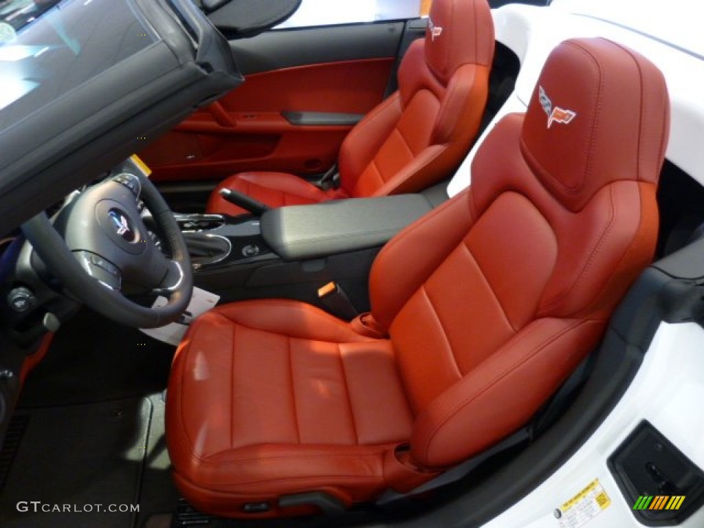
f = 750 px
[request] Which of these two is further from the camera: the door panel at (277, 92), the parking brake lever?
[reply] the door panel
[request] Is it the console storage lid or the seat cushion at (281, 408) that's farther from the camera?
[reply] the console storage lid
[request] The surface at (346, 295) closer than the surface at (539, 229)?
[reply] no
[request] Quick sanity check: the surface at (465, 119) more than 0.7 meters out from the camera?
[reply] yes
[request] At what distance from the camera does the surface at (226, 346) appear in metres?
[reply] 1.48 meters
